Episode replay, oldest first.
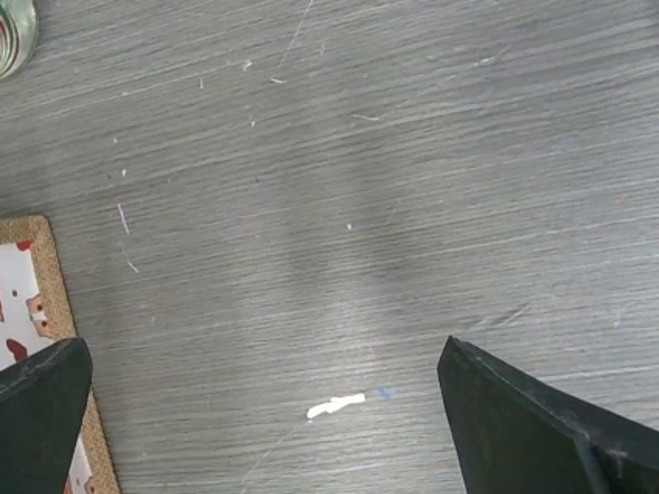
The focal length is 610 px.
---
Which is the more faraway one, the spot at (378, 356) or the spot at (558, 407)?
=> the spot at (378, 356)
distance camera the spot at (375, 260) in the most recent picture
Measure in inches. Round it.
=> ~12 inches
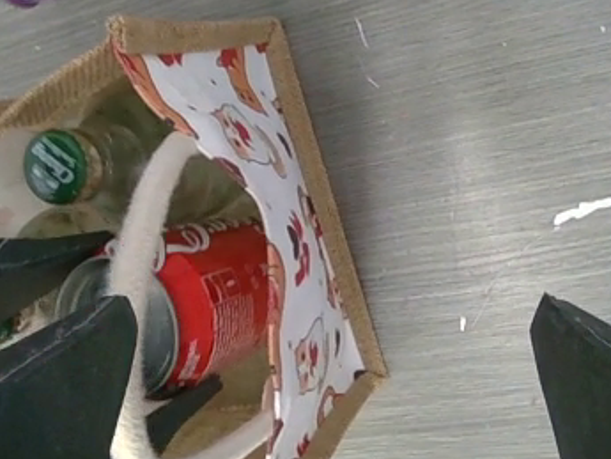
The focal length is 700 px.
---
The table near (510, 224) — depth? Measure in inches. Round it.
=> ~15 inches
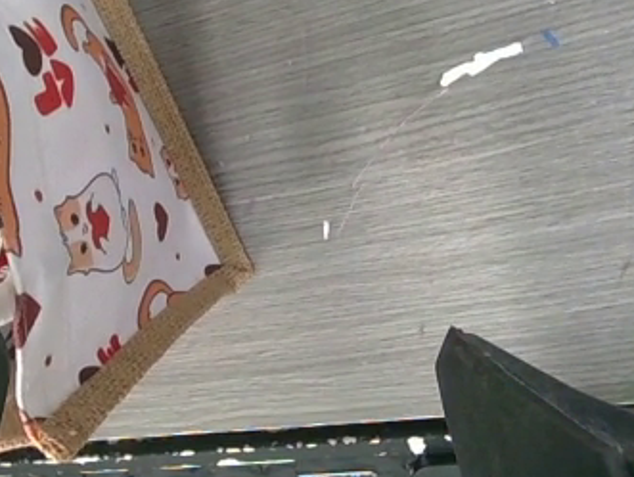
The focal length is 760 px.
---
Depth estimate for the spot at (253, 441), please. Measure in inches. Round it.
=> ~15 inches
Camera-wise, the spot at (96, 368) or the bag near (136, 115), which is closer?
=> the spot at (96, 368)
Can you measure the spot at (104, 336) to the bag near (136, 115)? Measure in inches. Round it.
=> ~4 inches
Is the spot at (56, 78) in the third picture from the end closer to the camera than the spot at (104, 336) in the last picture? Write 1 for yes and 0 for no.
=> 0
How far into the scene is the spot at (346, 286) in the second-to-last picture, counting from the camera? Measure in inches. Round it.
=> ~15 inches
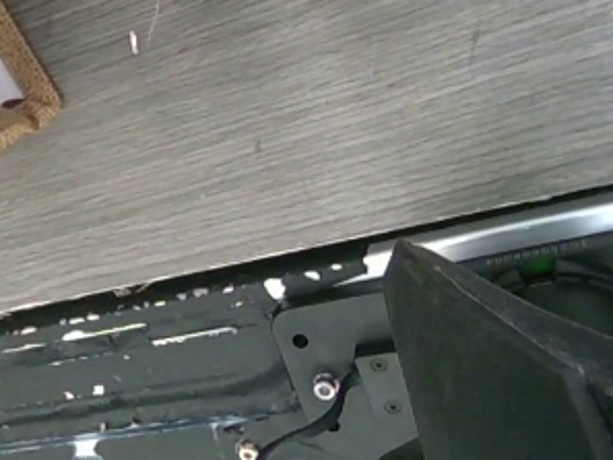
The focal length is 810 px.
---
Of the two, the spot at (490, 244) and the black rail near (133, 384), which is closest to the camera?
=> the spot at (490, 244)
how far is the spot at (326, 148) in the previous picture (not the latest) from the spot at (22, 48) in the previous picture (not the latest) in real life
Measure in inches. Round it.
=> ~6 inches
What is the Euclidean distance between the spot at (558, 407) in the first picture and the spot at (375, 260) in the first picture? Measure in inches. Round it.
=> ~8 inches
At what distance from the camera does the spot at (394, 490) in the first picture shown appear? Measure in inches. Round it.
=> ~12 inches
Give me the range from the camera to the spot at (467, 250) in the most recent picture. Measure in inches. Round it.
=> ~12 inches
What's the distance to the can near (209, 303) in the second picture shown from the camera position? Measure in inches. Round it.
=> ~10 inches
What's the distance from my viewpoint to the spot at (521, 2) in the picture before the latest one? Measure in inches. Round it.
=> ~11 inches
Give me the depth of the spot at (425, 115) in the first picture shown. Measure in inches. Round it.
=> ~12 inches
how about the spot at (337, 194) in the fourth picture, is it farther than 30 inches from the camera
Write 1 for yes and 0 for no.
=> 0
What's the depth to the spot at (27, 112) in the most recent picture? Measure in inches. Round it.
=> ~12 inches
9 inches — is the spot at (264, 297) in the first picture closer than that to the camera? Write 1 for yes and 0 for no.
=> 0
